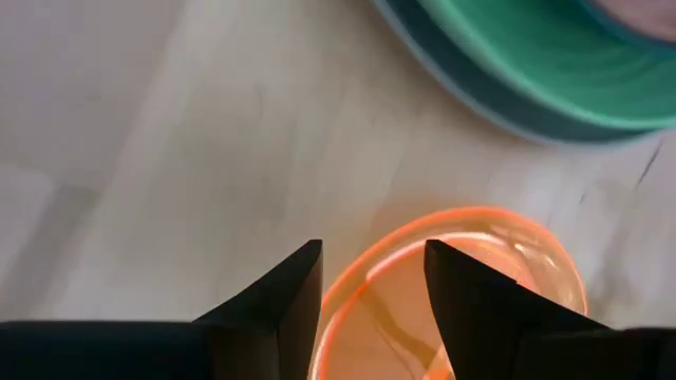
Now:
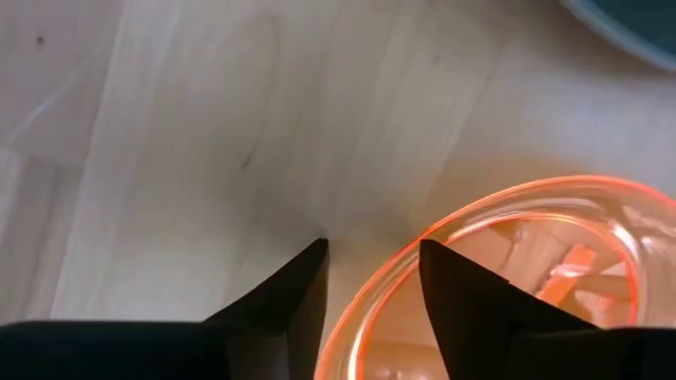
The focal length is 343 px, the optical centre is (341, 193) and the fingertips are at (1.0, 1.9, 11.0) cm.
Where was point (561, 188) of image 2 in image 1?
[467, 218]
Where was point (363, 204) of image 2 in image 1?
[326, 230]
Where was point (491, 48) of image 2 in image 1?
[411, 116]
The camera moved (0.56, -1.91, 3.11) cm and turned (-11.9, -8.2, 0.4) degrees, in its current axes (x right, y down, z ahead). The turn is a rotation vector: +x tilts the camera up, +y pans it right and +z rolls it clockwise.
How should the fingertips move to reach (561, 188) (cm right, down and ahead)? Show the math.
Same point in image 1: (467, 218)
Lens distortion: small
Corrected for the turn = (467, 218) rotated by (11.9, 8.2, -0.4) degrees = (527, 144)
Parallax in y = 144 - 188 = -44 px
Pixels from centre = 144 - 193 = -49 px
Depth = (focal length * move down - pixels from centre * move ahead) / parallax = (343 * (-1.91) - (-49) * 3.11) / (-44) = (-655.13 - (-152.39)) / (-44) = -502.74 / (-44) = 11.4 cm
Right of the camera = (x - centre x) * depth / focal length = (561 - 341) * 11.4 / 343 = 7.3 cm
Down from the camera = (y - centre y) * depth / focal length = (188 - 193) * 11.4 / 343 = -0.2 cm
Offset = (right, down, depth) - fingertips = (7.3, -0.2, 11.4) - (1.0, 1.9, 11.0) = (6.3, -2.1, 0.4) cm
If I closed now, would that point be between the fingertips? no
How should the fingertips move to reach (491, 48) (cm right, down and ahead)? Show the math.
Same point in image 1: (411, 116)
Lens distortion: small, but the point shifts too little to triangulate reliably
Estimated depth: about 9.8 cm
Right of the camera = (x - centre x) * depth / focal length = (491 - 341) * 9.8 / 343 = 4.3 cm
Down from the camera = (y - centre y) * depth / focal length = (48 - 193) * 9.8 / 343 = -4.1 cm
Offset = (right, down, depth) - fingertips = (4.3, -4.1, 9.8) - (1.0, 1.9, 11.0) = (3.3, -6.0, -1.2) cm
If I closed now, would that point be between the fingertips? no
